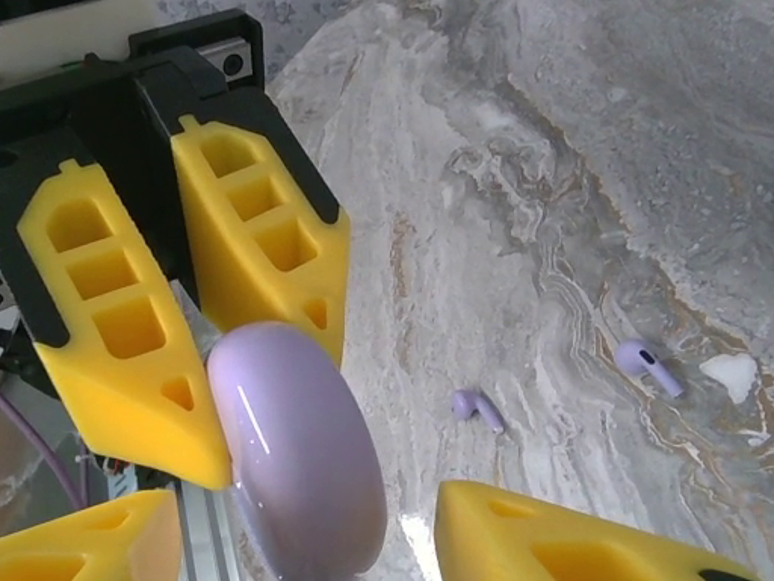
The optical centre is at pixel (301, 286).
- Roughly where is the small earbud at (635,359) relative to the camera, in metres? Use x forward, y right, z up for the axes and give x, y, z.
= (0.264, 0.151, -0.033)
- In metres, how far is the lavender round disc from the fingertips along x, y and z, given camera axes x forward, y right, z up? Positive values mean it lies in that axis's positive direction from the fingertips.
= (-0.010, 0.000, 0.007)
